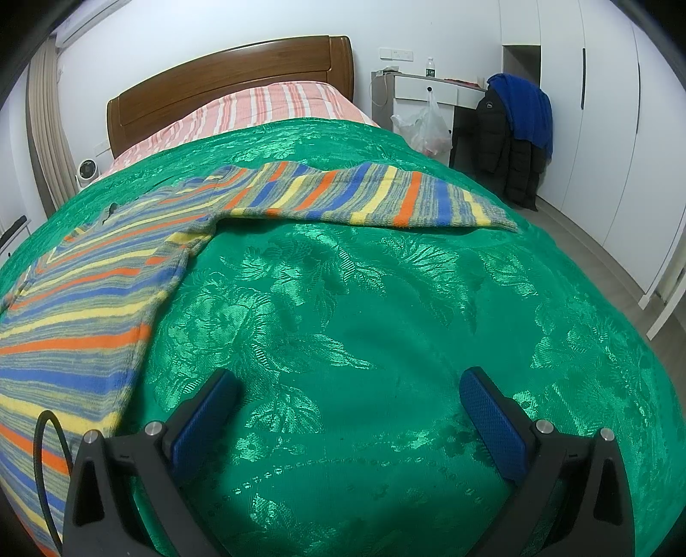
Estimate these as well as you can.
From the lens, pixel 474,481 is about 7.0 centimetres away.
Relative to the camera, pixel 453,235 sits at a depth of 16.9 centimetres.
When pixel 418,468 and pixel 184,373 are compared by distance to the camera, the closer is pixel 418,468.
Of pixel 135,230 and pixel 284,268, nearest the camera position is pixel 284,268.
